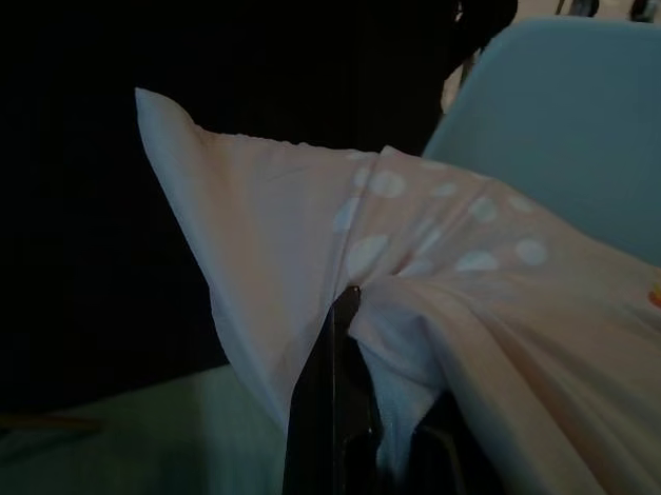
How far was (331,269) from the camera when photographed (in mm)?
121

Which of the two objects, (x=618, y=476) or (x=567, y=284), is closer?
(x=618, y=476)

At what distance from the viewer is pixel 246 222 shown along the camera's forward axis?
0.136m

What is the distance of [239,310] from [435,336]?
5.9 centimetres

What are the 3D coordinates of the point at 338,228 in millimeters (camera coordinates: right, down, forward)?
(3, -6, 133)

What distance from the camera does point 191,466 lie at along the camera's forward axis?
0.900 m

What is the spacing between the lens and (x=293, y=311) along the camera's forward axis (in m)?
0.114

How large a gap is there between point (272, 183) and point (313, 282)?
1.83 inches

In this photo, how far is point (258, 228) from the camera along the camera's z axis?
13.5cm

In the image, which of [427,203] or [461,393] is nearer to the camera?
[461,393]

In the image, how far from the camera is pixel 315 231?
0.133 meters

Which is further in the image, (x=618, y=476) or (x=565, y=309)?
(x=565, y=309)

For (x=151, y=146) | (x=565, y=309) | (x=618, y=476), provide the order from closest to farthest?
(x=618, y=476), (x=565, y=309), (x=151, y=146)

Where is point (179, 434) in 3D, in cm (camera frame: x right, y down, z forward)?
(-33.3, 41.3, 94.7)

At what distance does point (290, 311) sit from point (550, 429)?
0.067 meters

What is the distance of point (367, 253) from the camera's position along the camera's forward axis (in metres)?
0.125

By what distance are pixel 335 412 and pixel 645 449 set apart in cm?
5.1

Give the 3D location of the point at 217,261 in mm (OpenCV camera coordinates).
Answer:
(-33, 4, 125)

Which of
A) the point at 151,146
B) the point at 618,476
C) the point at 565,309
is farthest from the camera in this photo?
the point at 151,146

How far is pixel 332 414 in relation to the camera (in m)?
0.067

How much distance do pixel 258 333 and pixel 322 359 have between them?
3.9 centimetres

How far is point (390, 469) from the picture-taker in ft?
0.220

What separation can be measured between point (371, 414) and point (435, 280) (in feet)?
0.194
